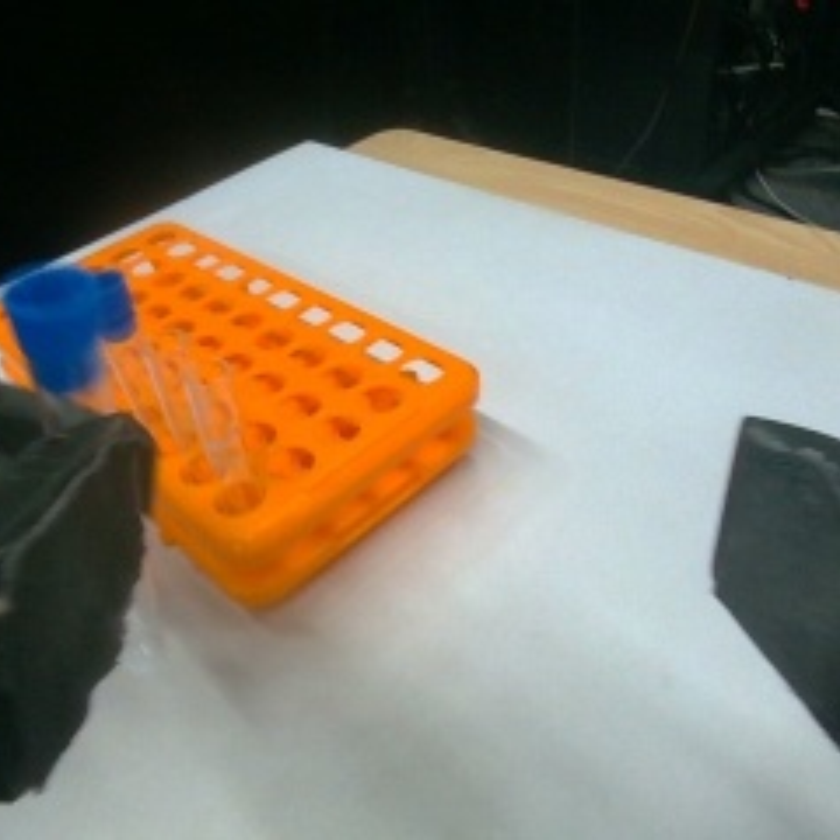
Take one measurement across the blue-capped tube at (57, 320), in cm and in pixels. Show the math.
Real span ~ 2.6 cm
Edges: (44, 269), (80, 404)
Apparent span = sqrt((80 - 44)**2 + (404 - 269)**2) = 140 px
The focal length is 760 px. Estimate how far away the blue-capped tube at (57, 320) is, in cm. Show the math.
Distance = focal length * real span / apparent span = 760 * 2.6 / 140 = 14.1 cm
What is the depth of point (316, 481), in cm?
26.2
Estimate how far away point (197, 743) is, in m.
0.246
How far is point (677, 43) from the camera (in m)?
1.333
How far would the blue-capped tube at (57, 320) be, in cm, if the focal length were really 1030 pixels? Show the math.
Distance = focal length * real span / apparent span = 1030 * 2.6 / 140 = 19.1 cm
